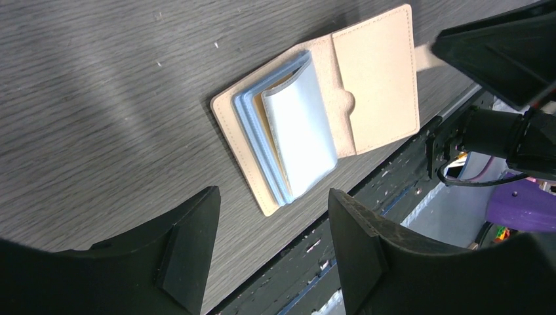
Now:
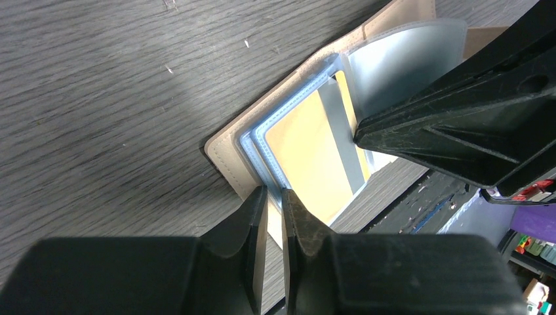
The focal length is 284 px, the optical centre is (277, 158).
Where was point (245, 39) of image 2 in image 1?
[215, 42]
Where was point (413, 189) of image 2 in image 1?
[376, 173]
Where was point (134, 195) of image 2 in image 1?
[134, 159]
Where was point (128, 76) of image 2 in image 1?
[129, 67]
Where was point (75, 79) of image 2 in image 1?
[92, 69]
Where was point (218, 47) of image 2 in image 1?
[194, 47]
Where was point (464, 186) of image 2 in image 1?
[427, 173]
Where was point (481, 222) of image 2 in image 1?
[453, 212]
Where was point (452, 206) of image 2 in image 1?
[418, 191]
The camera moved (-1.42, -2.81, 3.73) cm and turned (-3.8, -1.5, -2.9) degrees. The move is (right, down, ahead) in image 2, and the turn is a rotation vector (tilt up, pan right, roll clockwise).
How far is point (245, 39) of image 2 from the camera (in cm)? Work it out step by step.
Match in image 1: (215, 42)
Lens distortion: small
Corrected for the turn = (215, 42) rotated by (3.8, 1.5, 2.9) degrees = (228, 17)
Parallax in y = 17 - 39 = -22 px
Pixels from centre = 17 - 158 = -141 px
Depth = (focal length * move down - pixels from centre * move ahead) / parallax = (284 * (-2.81) - (-141) * 3.73) / (-22) = (-798.04 - (-525.93)) / (-22) = -272.11 / (-22) = 12.4 cm
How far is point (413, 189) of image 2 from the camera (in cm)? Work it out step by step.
Match in image 1: (376, 173)
Lens distortion: small
Corrected for the turn = (376, 173) rotated by (3.8, 1.5, 2.9) degrees = (384, 159)
Parallax in y = 159 - 189 = -30 px
Pixels from centre = 159 - 158 = 1 px
Depth = (focal length * move down - pixels from centre * move ahead) / parallax = (284 * (-2.81) - 1 * 3.73) / (-30) = (-798.04 - 3.73) / (-30) = -801.77 / (-30) = 26.7 cm
